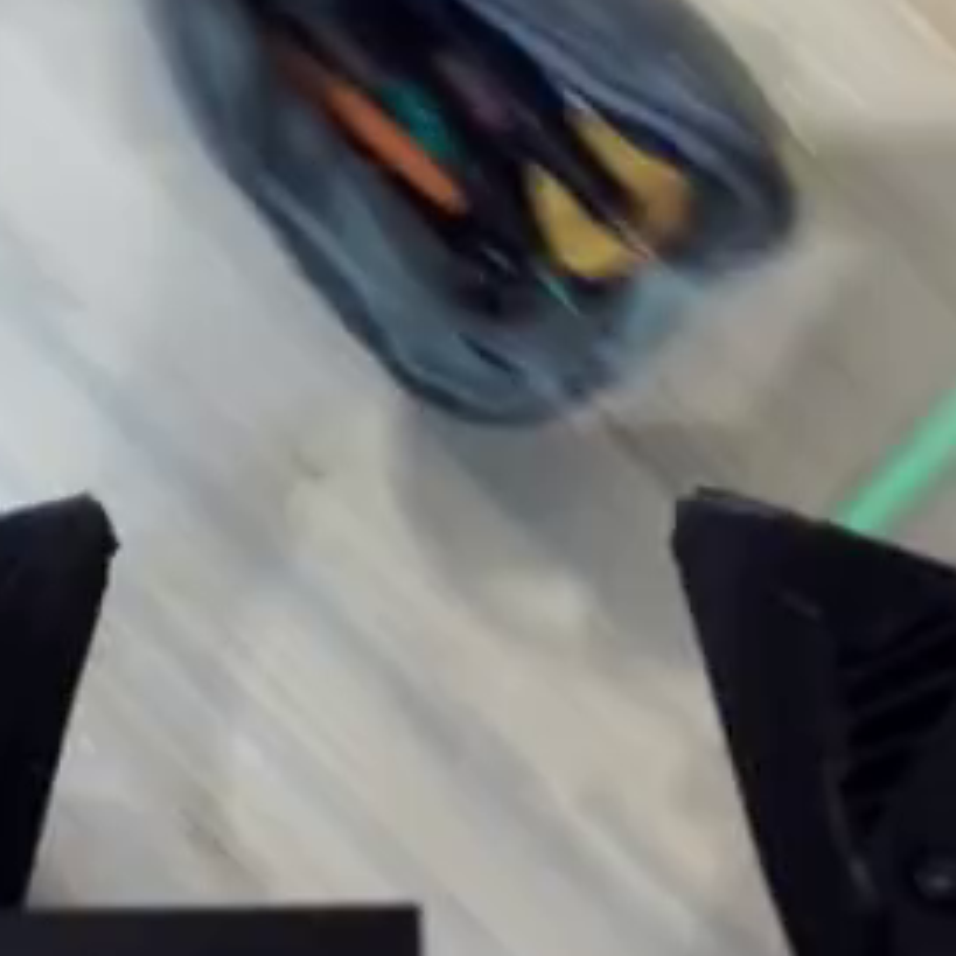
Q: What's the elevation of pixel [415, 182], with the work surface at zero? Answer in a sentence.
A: Its height is 2.6 centimeters.
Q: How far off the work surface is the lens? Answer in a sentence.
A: The camera is at 36.9 centimeters.
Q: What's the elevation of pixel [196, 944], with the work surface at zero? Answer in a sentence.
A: It's 30.3 centimeters up.
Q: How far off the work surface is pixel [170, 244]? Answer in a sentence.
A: It's 0.0 centimeters up.
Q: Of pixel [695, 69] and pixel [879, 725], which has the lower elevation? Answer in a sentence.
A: Pixel [695, 69] is lower.
